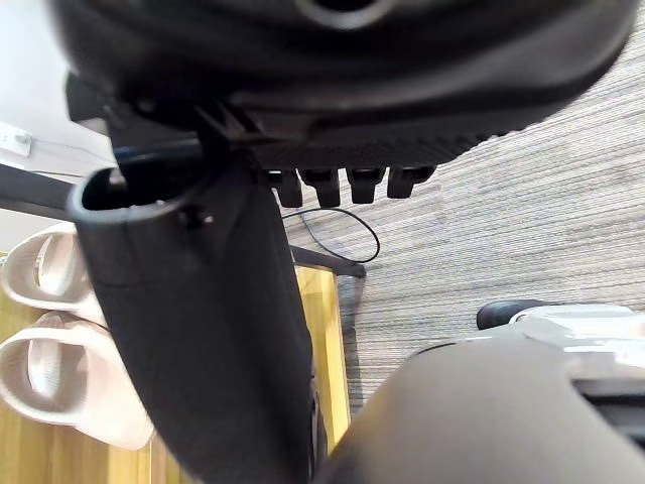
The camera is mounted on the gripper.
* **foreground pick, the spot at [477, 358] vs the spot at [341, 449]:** The spot at [341, 449].
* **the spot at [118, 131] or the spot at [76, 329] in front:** The spot at [118, 131].
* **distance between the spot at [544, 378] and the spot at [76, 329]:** 348 millimetres.
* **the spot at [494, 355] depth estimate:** 94 millimetres.
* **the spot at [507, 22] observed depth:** 39 millimetres.
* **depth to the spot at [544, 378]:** 79 millimetres.
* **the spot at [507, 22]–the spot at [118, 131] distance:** 60 millimetres.
